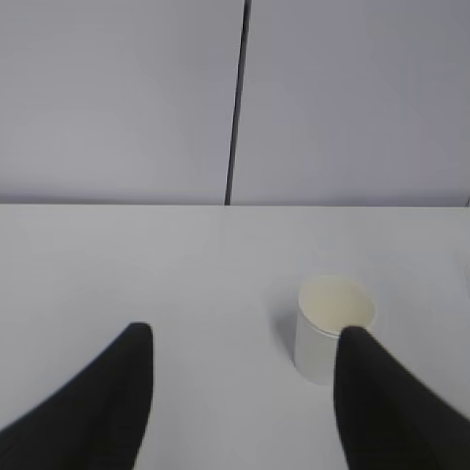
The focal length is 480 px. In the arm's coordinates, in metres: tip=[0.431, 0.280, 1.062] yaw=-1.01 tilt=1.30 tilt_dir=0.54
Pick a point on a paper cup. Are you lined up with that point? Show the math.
Paper cup: at (333, 303)
Where the gripper would land if lowered vertically: below the image
Offset right in the image ≈ 0.102 m
Offset up in the image ≈ 0.254 m
Image right, in the arm's axes = (cos(yaw), sin(yaw)) = (cos(-1.01), sin(-1.01)) = (0.532, -0.847)
Image up, in the arm's axes = (-sin(yaw), cos(yaw)) = (0.847, 0.532)
Move = offset right × image right + offset up × image up = 0.102 × (0.532, -0.847) + 0.254 × (0.847, 0.532) = (0.269, 0.049) m
New position = tip + move = (0.431, 0.280) + (0.269, 0.049) = (0.700, 0.329) m
Distance to move = √(0.269² + 0.049²) = 0.273 m
Lined up (within 0.02 m)? 0.273 ≥ 0.02, so no
